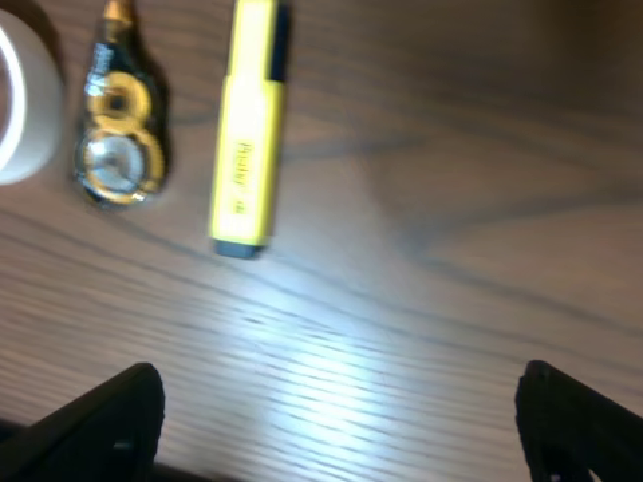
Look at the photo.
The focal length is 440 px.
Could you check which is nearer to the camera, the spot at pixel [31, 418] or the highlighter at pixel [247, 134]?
highlighter at pixel [247, 134]
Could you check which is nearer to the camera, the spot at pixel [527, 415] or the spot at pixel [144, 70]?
spot at pixel [527, 415]
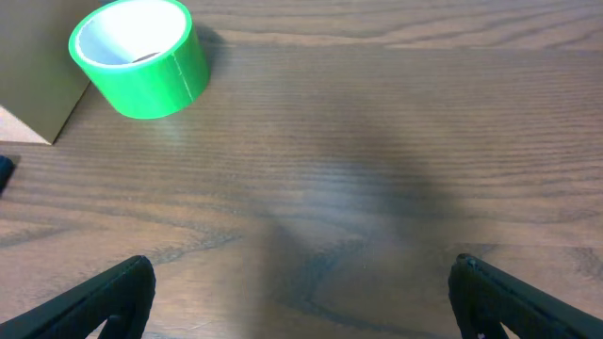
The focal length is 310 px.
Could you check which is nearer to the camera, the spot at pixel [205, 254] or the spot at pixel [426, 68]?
spot at pixel [205, 254]
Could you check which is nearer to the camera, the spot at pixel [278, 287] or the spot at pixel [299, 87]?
spot at pixel [278, 287]
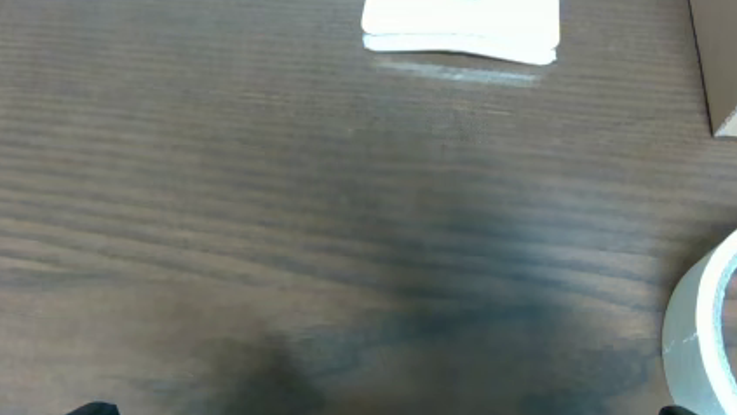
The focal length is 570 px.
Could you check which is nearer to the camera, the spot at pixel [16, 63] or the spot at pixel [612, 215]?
spot at pixel [612, 215]
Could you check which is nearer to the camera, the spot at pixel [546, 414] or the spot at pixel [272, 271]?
spot at pixel [546, 414]
